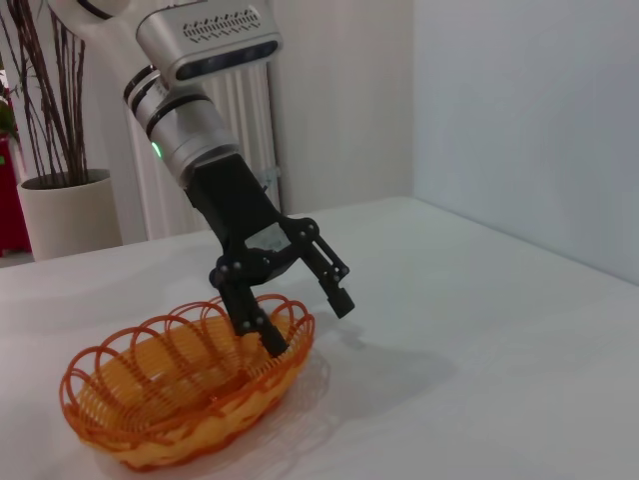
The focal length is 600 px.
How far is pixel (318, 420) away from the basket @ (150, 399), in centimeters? ~11.8 centimeters
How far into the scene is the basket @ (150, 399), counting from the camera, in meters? The basket @ (150, 399) sits about 0.426 meters away.
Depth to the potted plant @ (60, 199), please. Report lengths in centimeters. Roughly 184.3 centimeters from the viewpoint.
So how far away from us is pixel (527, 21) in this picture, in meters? Depth: 0.666 meters.
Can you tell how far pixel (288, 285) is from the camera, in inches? I'd say 25.5 inches.
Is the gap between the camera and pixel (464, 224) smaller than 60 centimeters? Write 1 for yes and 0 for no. 0
